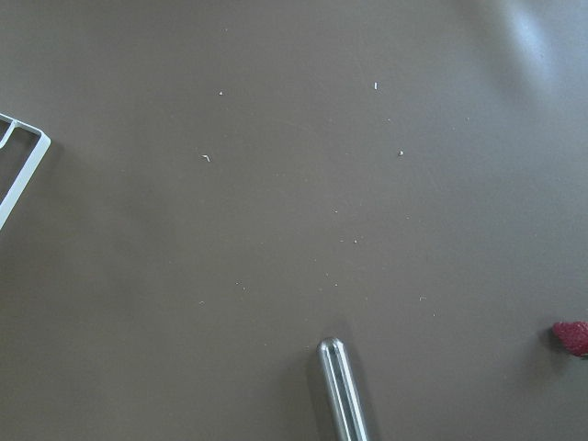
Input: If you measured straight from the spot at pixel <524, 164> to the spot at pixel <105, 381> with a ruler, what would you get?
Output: approx. 0.413 m
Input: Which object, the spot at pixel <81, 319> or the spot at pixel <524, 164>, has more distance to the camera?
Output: the spot at pixel <524, 164>
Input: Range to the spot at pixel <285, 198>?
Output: approx. 0.370 m
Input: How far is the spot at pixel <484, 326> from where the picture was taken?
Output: approx. 0.369 m
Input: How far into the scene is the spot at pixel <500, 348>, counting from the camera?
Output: approx. 0.366 m
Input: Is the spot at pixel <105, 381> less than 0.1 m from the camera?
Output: no
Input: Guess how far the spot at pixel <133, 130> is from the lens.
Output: approx. 0.366 m
